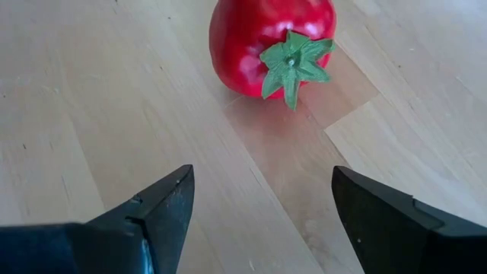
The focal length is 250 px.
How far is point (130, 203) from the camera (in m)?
0.069
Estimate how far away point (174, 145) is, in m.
0.160
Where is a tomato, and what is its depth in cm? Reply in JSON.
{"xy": [271, 34], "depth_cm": 12.1}
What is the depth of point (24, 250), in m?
0.036
